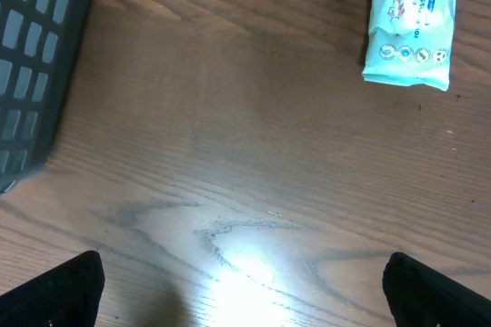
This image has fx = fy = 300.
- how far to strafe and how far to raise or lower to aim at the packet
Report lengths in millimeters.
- Right 151 mm, then up 69 mm
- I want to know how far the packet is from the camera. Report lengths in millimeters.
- 256 mm
